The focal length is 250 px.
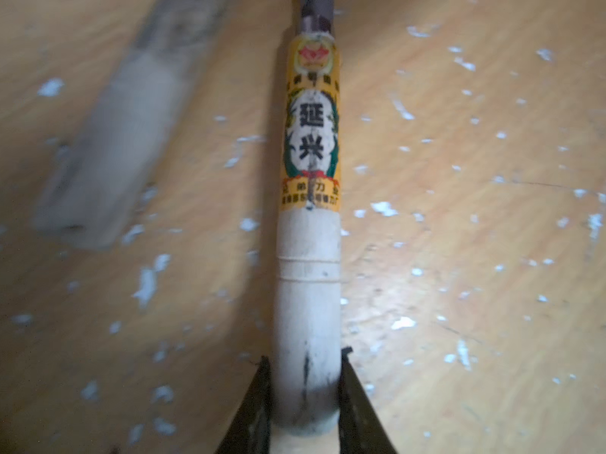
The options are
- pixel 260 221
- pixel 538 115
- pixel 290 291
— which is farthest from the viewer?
pixel 538 115

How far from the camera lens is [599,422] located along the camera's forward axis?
129 mm

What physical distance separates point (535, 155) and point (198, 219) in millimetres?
168

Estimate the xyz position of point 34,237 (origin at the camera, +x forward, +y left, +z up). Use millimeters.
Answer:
(94, 101, -4)

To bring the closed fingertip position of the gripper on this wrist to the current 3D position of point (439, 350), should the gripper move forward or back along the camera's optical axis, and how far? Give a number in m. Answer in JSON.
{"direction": "forward", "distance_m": 0.023}

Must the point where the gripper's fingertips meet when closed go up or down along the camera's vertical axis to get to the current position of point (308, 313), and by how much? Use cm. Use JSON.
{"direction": "up", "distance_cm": 2.5}

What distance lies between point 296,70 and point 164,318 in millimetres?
104

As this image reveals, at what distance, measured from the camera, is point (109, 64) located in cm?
10.2

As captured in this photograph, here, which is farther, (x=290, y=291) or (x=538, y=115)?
(x=538, y=115)

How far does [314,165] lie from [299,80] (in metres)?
0.03

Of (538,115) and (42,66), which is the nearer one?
(42,66)

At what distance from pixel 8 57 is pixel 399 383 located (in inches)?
7.88

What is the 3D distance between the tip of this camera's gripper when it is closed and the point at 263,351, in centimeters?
1.9

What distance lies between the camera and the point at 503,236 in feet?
0.41

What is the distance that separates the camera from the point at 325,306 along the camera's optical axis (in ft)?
0.28

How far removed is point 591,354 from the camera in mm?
131

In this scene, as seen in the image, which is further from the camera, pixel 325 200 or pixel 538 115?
pixel 538 115

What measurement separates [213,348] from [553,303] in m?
0.17

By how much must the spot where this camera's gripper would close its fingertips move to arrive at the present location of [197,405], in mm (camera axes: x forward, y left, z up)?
(5, 41, -15)

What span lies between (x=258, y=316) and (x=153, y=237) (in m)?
0.05

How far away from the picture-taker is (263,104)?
112 millimetres

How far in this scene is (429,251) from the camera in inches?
4.71

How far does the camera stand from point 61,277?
95 millimetres

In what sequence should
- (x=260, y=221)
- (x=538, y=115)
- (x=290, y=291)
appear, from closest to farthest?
(x=290, y=291) < (x=260, y=221) < (x=538, y=115)

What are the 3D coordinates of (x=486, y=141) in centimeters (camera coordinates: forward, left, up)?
(12.8, -9.1, 4.0)

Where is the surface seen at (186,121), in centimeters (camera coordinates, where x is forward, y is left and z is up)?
(10.6, 4.8, 4.1)

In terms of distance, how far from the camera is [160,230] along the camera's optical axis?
0.10 meters
